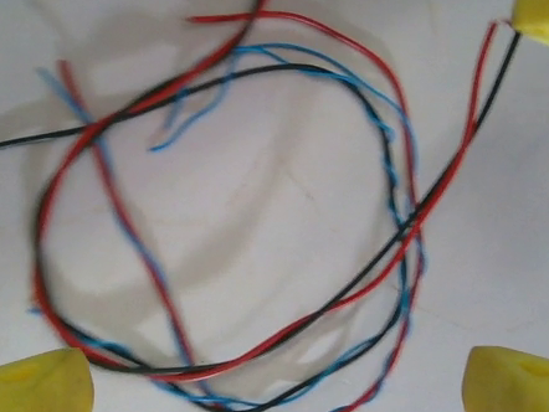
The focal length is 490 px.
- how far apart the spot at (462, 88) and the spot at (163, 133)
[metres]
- about 0.183m
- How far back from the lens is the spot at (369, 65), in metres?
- about 0.276m
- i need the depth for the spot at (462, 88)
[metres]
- about 0.297m
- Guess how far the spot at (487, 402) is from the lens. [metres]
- about 0.087m
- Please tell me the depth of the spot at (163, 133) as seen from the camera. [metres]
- about 0.238m
